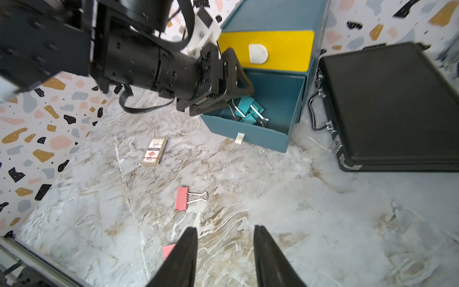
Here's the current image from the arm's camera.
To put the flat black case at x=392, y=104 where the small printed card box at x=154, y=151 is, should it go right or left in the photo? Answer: left
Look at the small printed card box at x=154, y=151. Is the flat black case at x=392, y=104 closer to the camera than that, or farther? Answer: closer
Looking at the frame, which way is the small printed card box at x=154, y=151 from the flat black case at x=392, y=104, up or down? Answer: down
